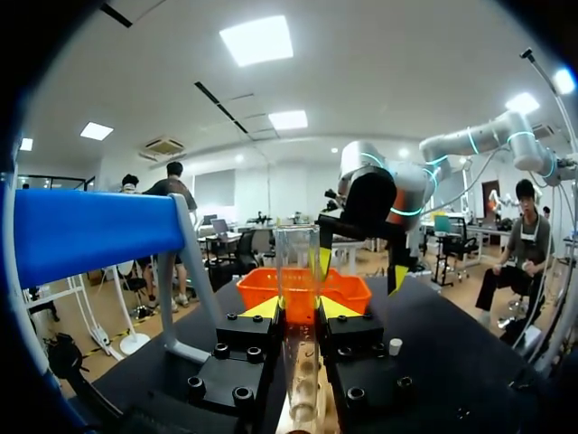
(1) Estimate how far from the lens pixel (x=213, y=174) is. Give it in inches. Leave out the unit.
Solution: 210.5
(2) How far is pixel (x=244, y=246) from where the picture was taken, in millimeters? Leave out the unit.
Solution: 2398
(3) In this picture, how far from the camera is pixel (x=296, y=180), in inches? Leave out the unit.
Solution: 200.0
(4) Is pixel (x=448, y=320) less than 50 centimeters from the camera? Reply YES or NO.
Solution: YES
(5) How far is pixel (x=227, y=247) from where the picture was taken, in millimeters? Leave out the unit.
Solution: 2782
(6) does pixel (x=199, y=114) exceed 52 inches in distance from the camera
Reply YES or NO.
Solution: YES
